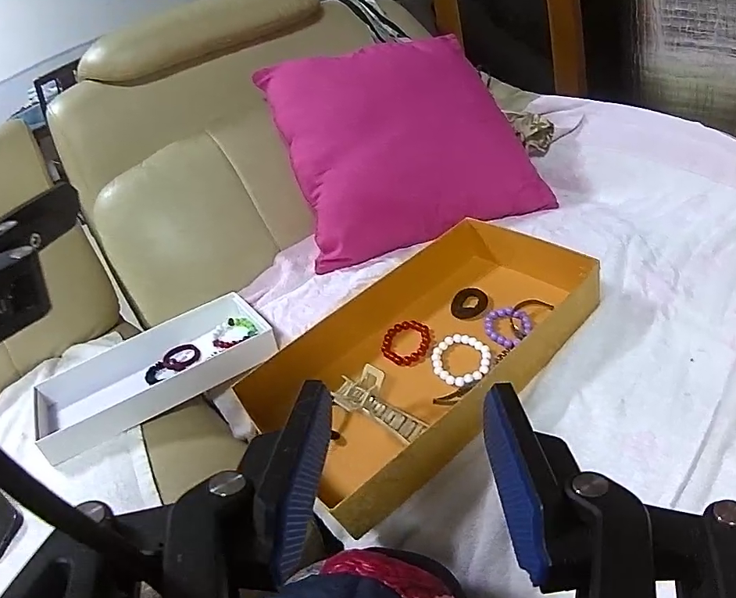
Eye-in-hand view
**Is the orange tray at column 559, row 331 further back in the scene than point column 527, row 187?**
no

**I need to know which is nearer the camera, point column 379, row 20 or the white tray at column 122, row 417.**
the white tray at column 122, row 417

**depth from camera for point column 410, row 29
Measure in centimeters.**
106.0 centimeters

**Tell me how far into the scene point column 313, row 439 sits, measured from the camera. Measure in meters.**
0.110 meters

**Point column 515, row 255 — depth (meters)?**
0.574 meters

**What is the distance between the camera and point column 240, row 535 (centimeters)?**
8.0 centimeters

